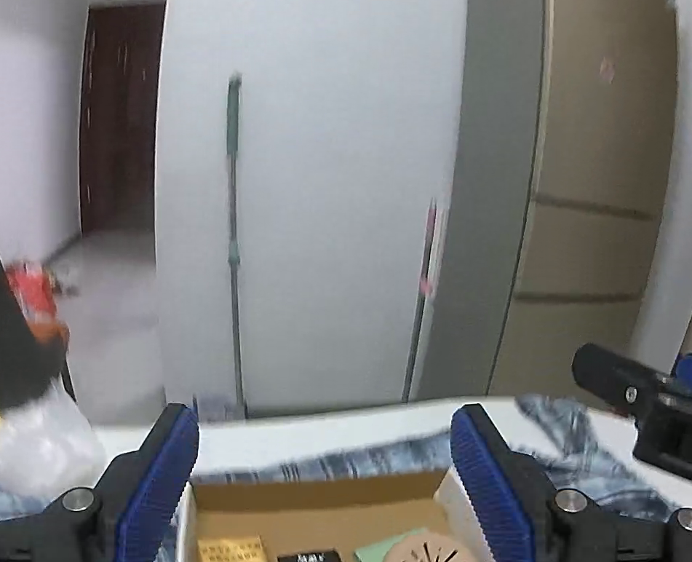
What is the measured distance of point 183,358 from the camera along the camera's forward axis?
145.4cm

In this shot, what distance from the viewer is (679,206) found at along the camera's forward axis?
1.233 m

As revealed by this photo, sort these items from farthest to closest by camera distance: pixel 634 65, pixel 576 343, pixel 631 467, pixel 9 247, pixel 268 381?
1. pixel 9 247
2. pixel 268 381
3. pixel 576 343
4. pixel 634 65
5. pixel 631 467

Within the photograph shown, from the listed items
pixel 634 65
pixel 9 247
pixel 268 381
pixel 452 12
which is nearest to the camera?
pixel 634 65

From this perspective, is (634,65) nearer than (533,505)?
No

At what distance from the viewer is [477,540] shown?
32.1cm

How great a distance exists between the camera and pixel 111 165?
3512 millimetres

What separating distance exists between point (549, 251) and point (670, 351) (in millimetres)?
957

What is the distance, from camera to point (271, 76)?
48.35 inches

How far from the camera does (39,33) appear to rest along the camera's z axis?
224.4cm

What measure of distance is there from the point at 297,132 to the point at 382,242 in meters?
0.452

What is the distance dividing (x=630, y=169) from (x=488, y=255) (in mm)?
487

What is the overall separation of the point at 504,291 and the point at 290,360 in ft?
2.537

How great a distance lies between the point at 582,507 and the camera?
72 mm

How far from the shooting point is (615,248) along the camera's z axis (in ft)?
3.578

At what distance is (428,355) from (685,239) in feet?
3.518

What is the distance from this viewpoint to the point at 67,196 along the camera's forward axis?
3239mm

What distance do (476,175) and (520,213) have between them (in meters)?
0.270

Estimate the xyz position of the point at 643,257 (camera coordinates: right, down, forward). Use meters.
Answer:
(0.899, -0.077, 1.134)

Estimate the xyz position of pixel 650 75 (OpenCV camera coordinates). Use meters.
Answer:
(0.849, -0.572, 0.932)

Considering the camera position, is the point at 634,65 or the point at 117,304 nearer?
the point at 634,65

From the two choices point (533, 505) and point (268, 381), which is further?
point (268, 381)

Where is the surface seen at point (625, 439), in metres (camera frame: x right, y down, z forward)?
(0.389, 0.214, 0.502)
